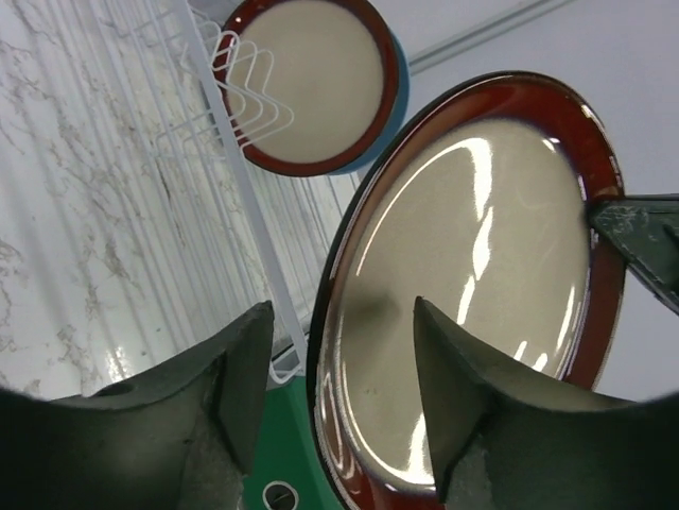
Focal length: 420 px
Compared with the spot at pixel x=434, y=423, is the spot at pixel x=215, y=231 closer to the camera? Reply YES or NO.
NO
What is the distance between the camera and the spot at pixel x=584, y=172? A rough figure will do.
21 cm
how far past the spot at pixel x=179, y=376 is the spot at pixel x=411, y=107, depth-wise
A rough figure will do.
77 cm
What distance is the spot at pixel x=559, y=281 from the camera at? A rough figure will do.
22 cm
distance camera the spot at pixel x=223, y=19
A rough figure will do.
50 cm
